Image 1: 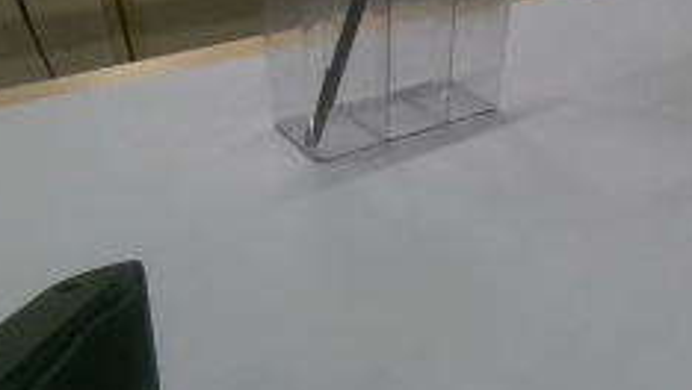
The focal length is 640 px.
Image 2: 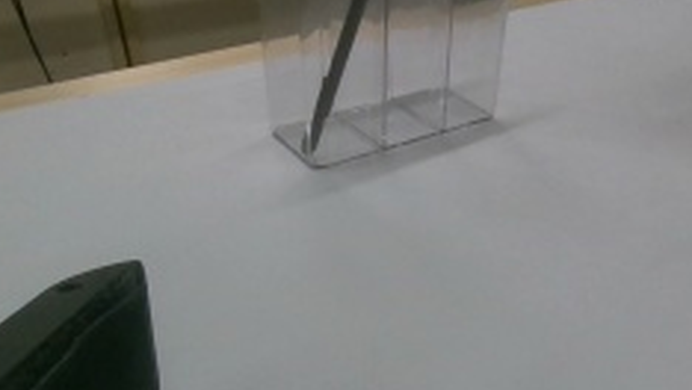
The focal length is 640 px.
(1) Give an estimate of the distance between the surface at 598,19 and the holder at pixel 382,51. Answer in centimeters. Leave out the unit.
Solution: 32.2
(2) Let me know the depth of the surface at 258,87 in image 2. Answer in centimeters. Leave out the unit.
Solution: 44.3
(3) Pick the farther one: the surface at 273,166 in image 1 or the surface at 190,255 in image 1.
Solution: surface at 273,166 in image 1
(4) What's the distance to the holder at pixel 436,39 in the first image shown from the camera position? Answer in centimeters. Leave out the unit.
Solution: 33.9
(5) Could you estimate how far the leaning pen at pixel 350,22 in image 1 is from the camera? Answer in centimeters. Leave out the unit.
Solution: 30.9
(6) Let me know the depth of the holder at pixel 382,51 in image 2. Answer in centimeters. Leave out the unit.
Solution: 32.7
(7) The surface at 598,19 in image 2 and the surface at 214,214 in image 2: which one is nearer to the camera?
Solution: surface at 214,214 in image 2
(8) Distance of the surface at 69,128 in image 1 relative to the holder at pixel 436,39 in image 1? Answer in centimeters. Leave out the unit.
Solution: 21.6
